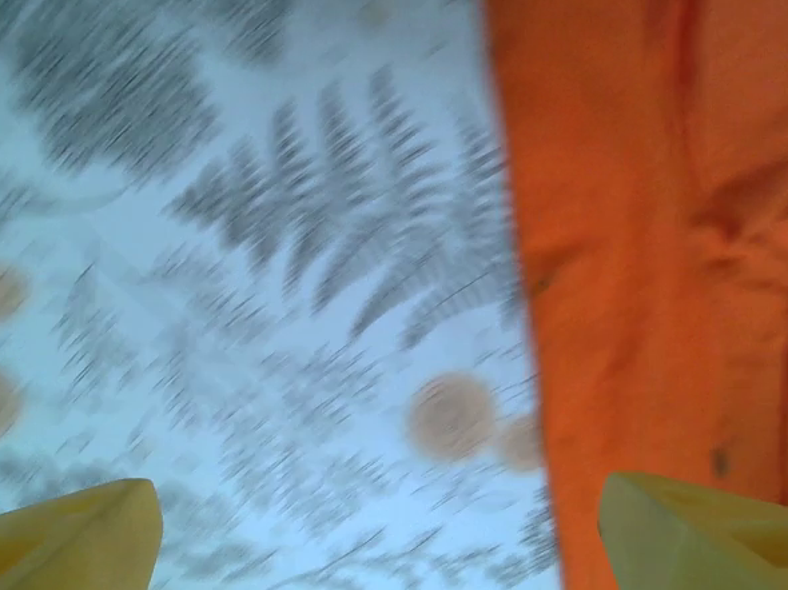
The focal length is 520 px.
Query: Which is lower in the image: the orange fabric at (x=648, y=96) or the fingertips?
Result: The fingertips
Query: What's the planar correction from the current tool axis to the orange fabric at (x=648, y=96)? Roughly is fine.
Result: Right by 11 cm, up by 6 cm
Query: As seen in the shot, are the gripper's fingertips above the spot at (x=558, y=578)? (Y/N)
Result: Y
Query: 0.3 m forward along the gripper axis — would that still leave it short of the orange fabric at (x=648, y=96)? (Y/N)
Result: N
